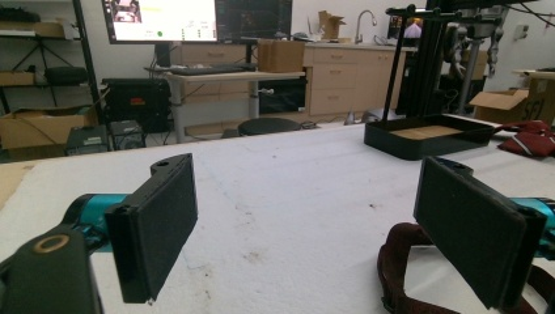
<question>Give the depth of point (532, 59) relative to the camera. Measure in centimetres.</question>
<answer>The depth is 385.7 cm.</answer>
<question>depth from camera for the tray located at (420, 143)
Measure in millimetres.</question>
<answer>Roughly 371 mm from the viewpoint.</answer>
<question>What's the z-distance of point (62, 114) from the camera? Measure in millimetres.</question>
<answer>Point (62, 114) sits about 2153 mm away.</answer>
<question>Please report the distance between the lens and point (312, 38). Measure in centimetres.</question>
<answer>I'd say 303.6 cm.</answer>
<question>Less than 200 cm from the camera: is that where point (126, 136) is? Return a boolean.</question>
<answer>True</answer>
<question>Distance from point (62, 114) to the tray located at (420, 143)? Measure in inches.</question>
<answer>That's roughly 101.4 in.</answer>
